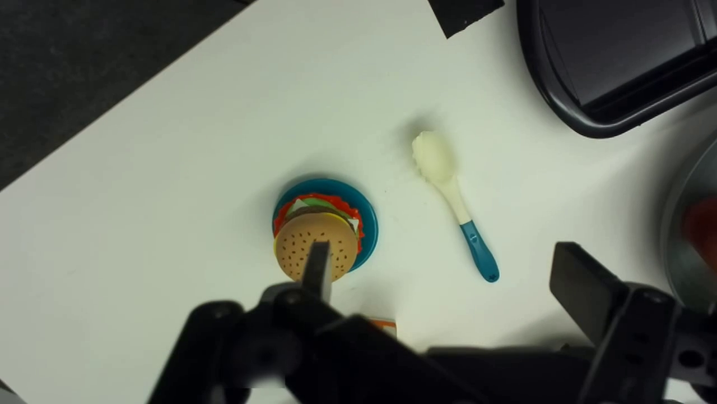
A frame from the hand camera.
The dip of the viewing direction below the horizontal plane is 70 degrees.
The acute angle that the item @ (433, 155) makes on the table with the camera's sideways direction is 60 degrees.
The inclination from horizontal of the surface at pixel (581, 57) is 3 degrees.
